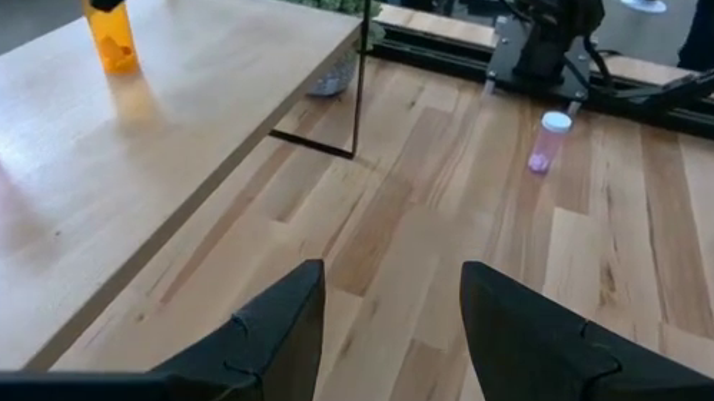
In this image, is the orange bottle at [110, 36] over 20 cm away from the camera?

yes

Quick one: depth of the surface at [438, 368]?

32.3 cm

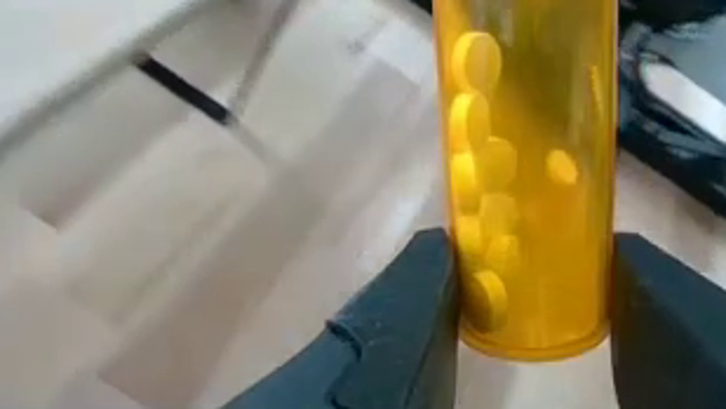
In this image, is the yellow bottle at [527, 111] over 7 cm away from the camera?

yes

Quick one: depth of the surface at [74, 36]?

22.4 cm

